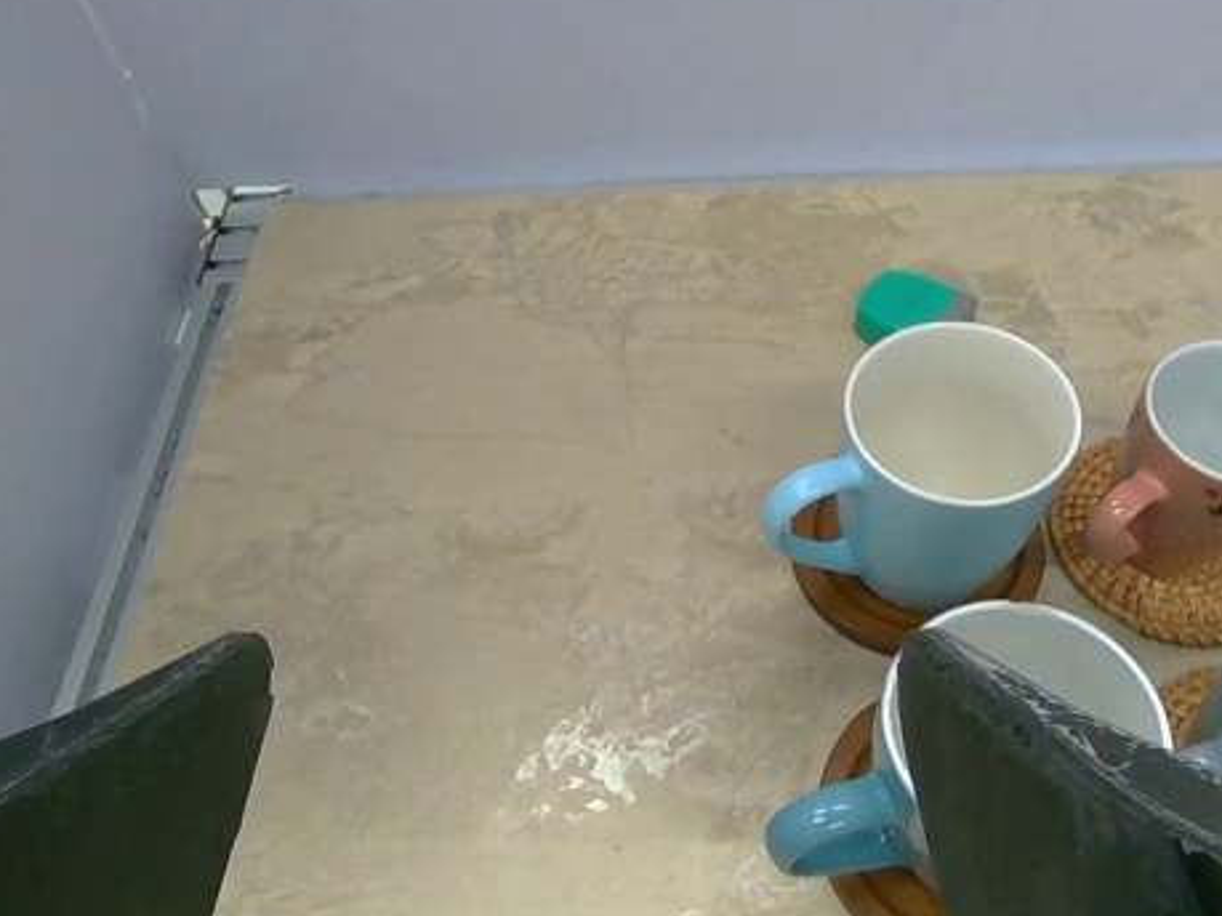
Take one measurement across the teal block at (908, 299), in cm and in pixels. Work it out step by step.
True size: about 5.3 cm
Edge pixels: (856, 312), (960, 288)
Size in the image = sqrt((960 - 856)^2 + (312 - 288)^2) = 107 px
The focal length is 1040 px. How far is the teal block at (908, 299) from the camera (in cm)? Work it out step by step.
Depth = focal length * true size / size in the image = 1040 * 5.3 / 107 = 51.5 cm
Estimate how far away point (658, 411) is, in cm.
51.9
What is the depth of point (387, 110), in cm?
60.6
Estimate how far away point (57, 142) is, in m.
0.518
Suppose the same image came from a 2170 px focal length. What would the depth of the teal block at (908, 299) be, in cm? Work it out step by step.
Depth = focal length * true size / size in the image = 2170 * 5.3 / 107 = 107.5 cm
